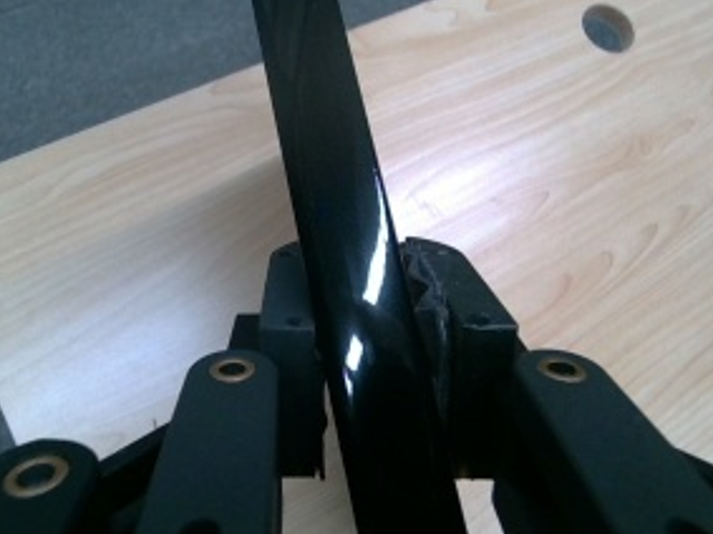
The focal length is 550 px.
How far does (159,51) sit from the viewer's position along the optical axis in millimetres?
1127

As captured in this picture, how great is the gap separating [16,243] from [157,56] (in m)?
0.922

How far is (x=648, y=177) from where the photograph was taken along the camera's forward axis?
1.508 ft

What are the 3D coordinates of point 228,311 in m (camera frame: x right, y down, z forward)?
(-0.084, 0.029, 0.351)

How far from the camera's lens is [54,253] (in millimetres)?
335

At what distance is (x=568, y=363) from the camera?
0.080 m

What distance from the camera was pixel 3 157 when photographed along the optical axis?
991 millimetres

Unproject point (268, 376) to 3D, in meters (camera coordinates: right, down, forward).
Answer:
(-0.012, 0.015, 0.074)

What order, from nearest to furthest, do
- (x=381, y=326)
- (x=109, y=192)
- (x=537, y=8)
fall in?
(x=381, y=326) → (x=109, y=192) → (x=537, y=8)

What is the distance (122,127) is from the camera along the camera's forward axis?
0.370 m

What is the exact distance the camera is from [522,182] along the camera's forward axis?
0.431 m

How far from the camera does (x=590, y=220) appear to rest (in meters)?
0.435

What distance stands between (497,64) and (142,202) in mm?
302

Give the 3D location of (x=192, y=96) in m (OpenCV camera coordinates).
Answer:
(-0.119, -0.123, 0.389)

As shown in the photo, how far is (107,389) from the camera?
0.321m

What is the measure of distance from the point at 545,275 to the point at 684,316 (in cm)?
11.3

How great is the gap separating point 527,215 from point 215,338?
0.247 m

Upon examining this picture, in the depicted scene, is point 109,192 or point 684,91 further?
point 684,91

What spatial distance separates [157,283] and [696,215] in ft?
1.369

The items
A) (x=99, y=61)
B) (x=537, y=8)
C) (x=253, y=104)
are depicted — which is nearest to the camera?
(x=253, y=104)

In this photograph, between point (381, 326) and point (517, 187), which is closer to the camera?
point (381, 326)

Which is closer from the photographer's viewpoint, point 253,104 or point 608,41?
point 253,104
